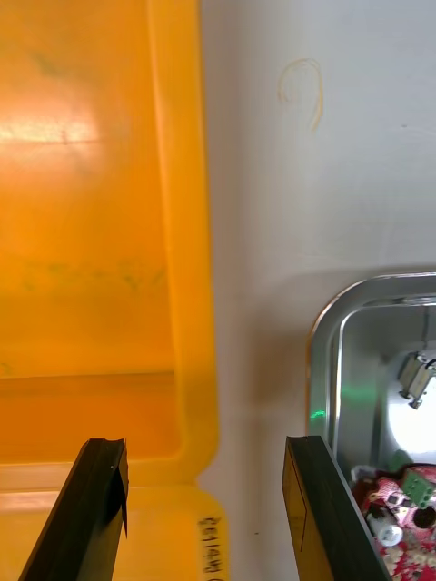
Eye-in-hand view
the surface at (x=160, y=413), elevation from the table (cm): 3.6
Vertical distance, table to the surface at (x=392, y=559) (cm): 1.9
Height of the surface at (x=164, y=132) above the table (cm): 6.5
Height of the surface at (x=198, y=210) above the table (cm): 6.5
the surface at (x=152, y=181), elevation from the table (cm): 0.0
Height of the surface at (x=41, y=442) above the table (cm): 5.5
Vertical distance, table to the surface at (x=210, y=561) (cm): 6.8
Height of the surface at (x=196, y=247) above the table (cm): 6.6
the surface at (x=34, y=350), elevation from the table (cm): 0.0
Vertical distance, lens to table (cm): 19.6
